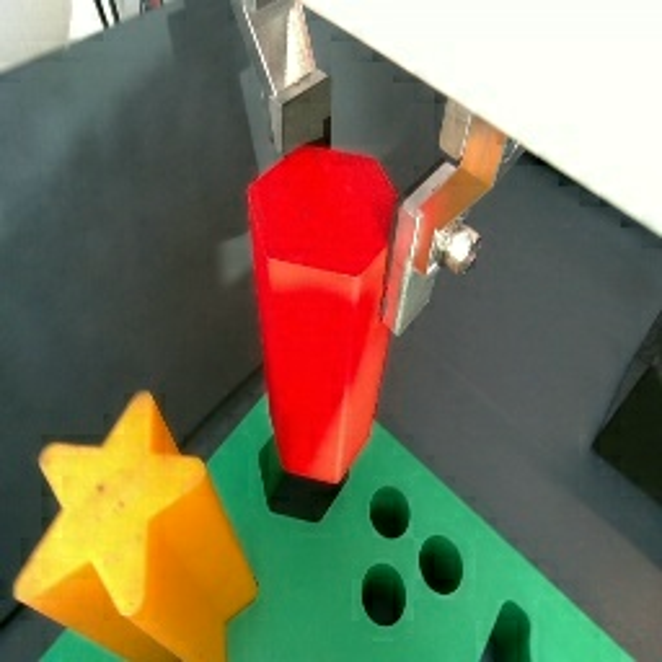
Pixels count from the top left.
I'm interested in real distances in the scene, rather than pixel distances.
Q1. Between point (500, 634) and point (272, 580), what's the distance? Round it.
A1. The distance separating point (500, 634) and point (272, 580) is roughly 12cm.

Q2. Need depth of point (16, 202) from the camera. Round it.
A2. The z-distance from the camera to point (16, 202) is 24cm.

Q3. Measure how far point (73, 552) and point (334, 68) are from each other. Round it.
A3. Between point (73, 552) and point (334, 68), the distance is 34cm.

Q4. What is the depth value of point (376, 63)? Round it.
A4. From the look of it, point (376, 63) is 38cm from the camera.

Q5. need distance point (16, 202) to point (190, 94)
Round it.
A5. Point (190, 94) lies at a distance from point (16, 202) of about 13cm.

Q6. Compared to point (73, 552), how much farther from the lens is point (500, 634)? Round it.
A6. Measured from the camera, point (500, 634) sits behind point (73, 552) by 10cm.

